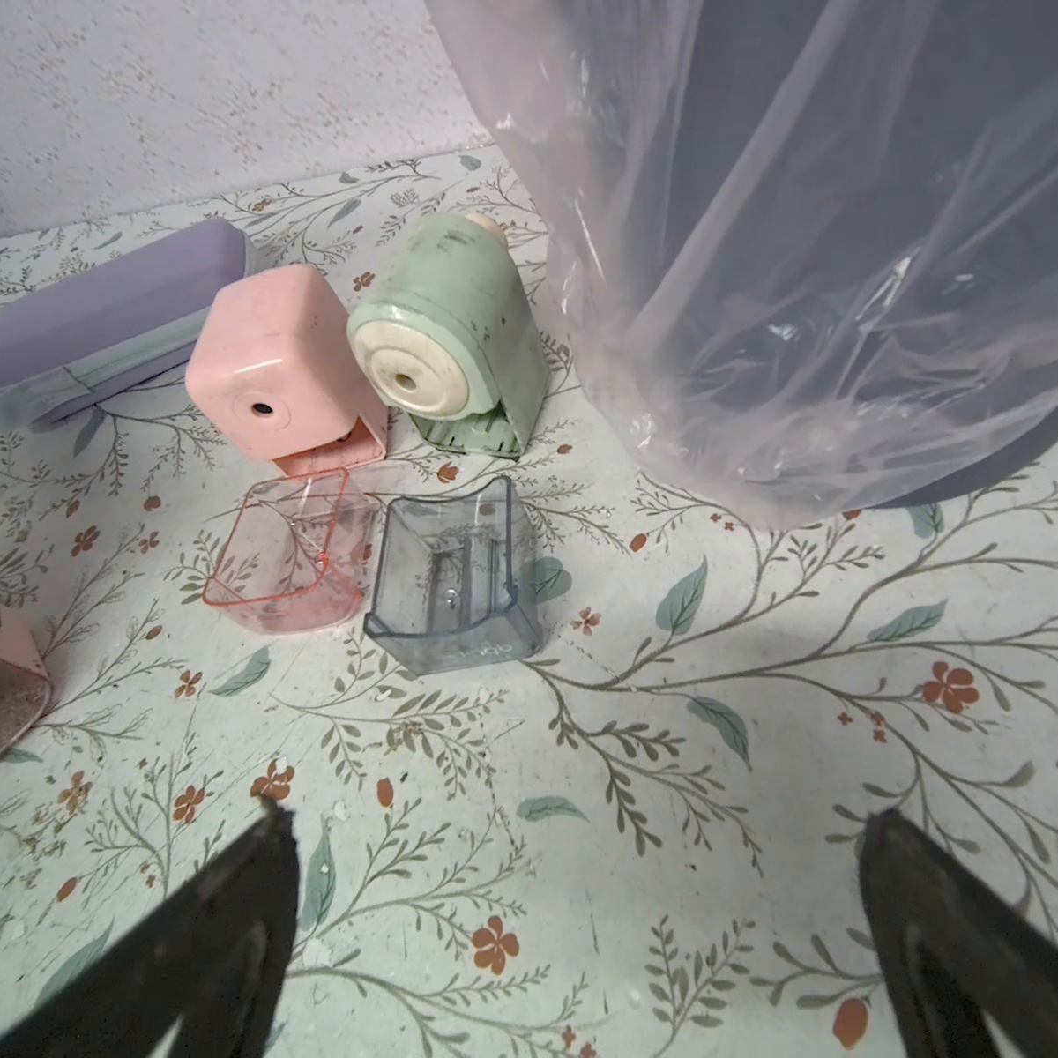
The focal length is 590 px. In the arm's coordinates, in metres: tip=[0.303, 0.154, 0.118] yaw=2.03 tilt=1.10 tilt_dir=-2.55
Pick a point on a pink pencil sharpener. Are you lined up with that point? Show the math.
Pink pencil sharpener: at (277, 383)
Spot straight below the gripper: (674, 911)
Gap right in the image ≈ -0.140 m
Gap up in the image ≈ 0.170 m
Image right, in the arm's axes = (cos(yaw), sin(yaw)) = (cos(2.03), sin(2.03)) = (-0.443, 0.896)
Image up, in the arm's axes = (-sin(yaw), cos(yaw)) = (-0.896, -0.443)
Move = gap right · image right + gap up · image up = -0.140 · (-0.443, 0.896) + 0.170 · (-0.896, -0.443) = (-0.090, -0.201) m
Target = tip + move = (0.303, 0.154) + (-0.090, -0.201) = (0.213, -0.047) m
Length of the move = √((-0.090)² + (-0.201)²) = 0.220 m
Lined up (within 0.02 m)? 0.220 ≥ 0.02, so no
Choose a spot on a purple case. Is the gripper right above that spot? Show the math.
Purple case: at (107, 328)
Spot straight below the gripper: (674, 911)
Gap right in the image ≈ -0.315 m
Gap up in the image ≈ 0.283 m
Image right, in the arm's axes = (cos(yaw), sin(yaw)) = (cos(2.03), sin(2.03)) = (-0.443, 0.896)
Image up, in the arm's axes = (-sin(yaw), cos(yaw)) = (-0.896, -0.443)
Move = gap right · image right + gap up · image up = -0.315 · (-0.443, 0.896) + 0.283 · (-0.896, -0.443) = (-0.114, -0.408) m
Target = tip + move = (0.303, 0.154) + (-0.114, -0.408) = (0.189, -0.254) m
Length of the move = √((-0.114)² + (-0.408)²) = 0.424 m
Lined up (within 0.02 m)? 0.424 ≥ 0.02, so no
